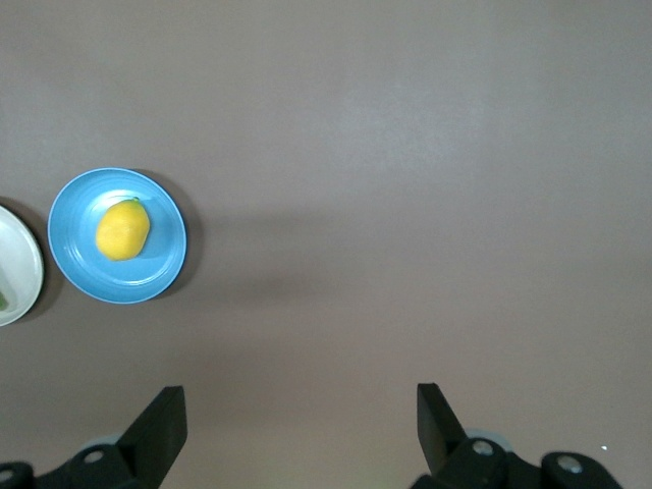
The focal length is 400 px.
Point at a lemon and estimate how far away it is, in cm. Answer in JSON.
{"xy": [123, 228], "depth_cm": 52.1}
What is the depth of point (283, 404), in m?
0.633
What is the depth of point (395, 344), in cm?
61.1
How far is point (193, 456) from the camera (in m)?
0.652
